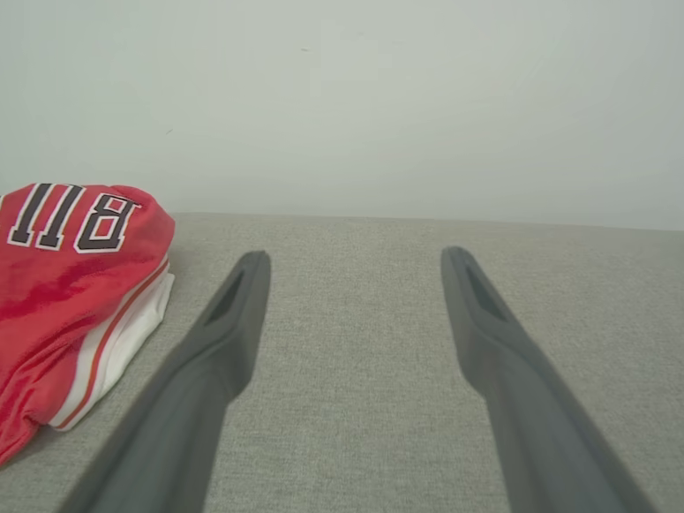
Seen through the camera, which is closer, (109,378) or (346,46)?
(109,378)

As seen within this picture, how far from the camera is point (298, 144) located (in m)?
0.644

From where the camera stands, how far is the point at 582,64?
0.545 meters

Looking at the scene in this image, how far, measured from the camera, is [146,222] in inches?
12.53

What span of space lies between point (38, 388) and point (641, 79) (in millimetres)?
724

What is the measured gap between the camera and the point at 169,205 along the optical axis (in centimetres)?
71.9

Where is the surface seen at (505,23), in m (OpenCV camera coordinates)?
(0.213, -0.306, 0.531)

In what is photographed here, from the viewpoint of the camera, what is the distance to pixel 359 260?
39.9 cm

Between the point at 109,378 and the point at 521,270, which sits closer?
the point at 109,378

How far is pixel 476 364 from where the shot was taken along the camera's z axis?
0.079 m

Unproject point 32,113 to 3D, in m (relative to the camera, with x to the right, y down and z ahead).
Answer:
(-0.472, -0.218, 0.663)

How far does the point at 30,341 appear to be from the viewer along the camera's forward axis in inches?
10.32

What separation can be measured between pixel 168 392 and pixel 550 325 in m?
0.302

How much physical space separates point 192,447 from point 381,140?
598mm

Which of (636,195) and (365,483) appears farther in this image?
(636,195)

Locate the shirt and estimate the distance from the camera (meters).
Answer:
(15, 306), 0.286 meters

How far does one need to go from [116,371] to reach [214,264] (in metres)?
0.135

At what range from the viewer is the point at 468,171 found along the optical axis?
63.8 cm
